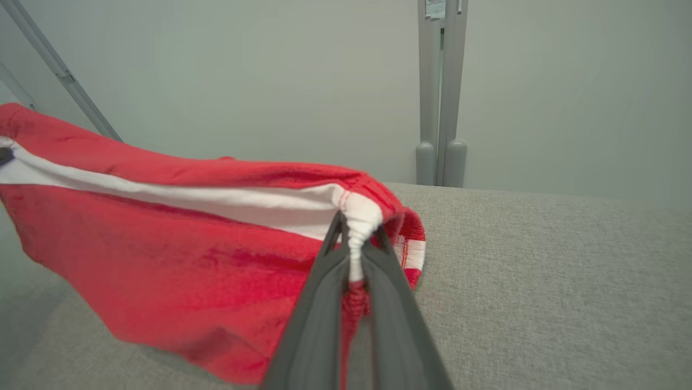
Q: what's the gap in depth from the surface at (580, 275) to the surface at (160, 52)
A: 40.1cm
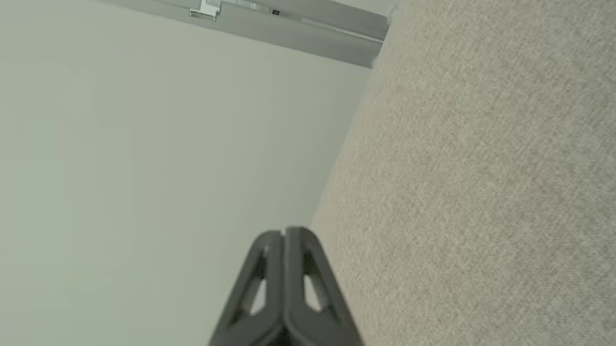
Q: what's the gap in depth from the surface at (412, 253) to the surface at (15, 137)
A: 38.1cm
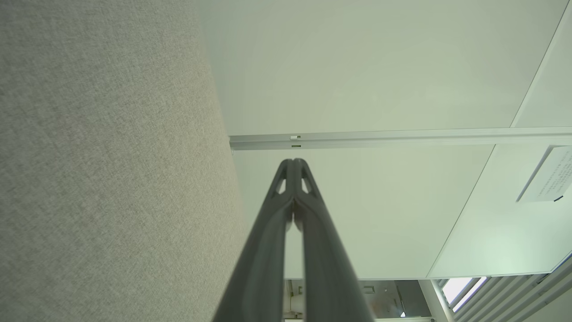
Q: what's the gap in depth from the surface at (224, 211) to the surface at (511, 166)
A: 35.0cm
